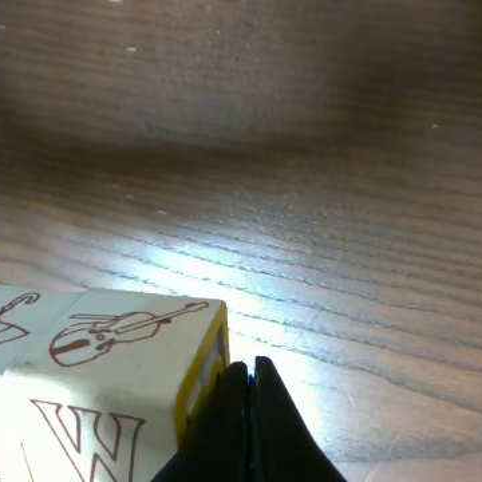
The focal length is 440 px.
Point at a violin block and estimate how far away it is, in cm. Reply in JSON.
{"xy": [111, 376], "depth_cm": 7.7}
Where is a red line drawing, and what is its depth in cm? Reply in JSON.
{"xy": [111, 330], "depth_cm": 9.0}
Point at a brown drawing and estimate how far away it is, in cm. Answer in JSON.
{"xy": [114, 462], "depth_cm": 8.0}
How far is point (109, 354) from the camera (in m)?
0.08
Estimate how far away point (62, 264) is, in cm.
17.3
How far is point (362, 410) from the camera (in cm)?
16.6
